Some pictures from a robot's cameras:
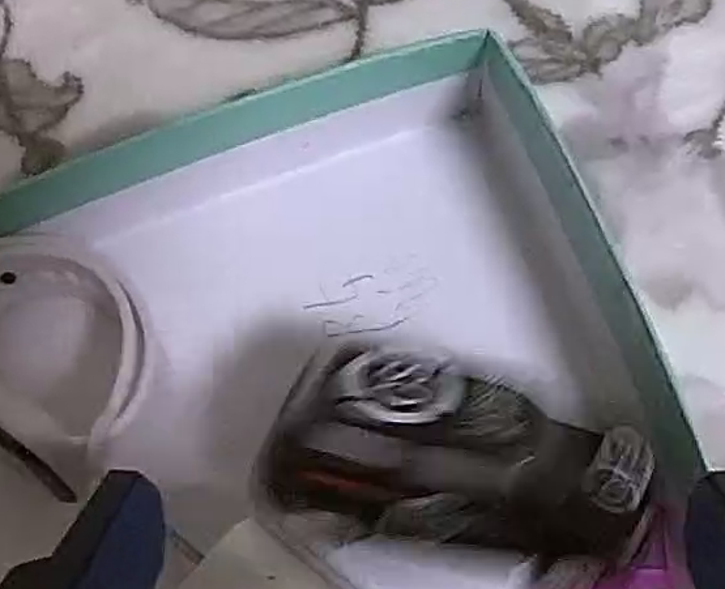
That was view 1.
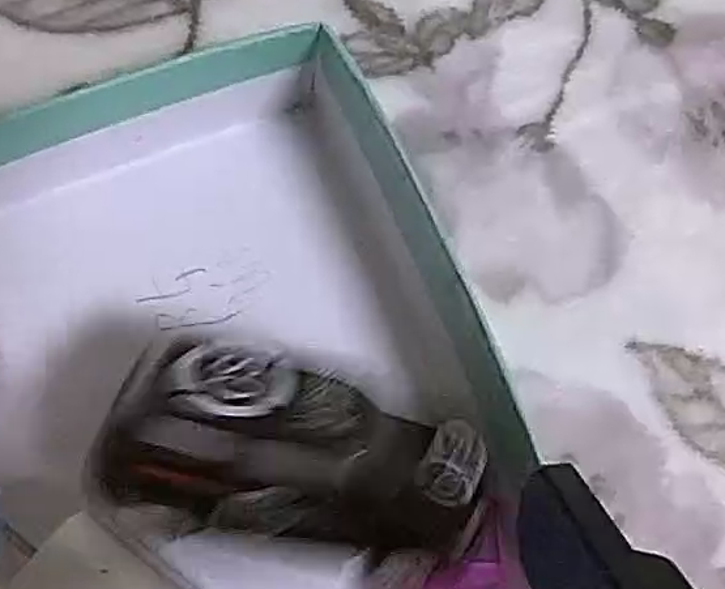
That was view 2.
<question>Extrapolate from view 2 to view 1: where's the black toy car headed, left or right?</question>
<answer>right</answer>
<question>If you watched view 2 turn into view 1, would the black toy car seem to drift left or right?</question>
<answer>right</answer>
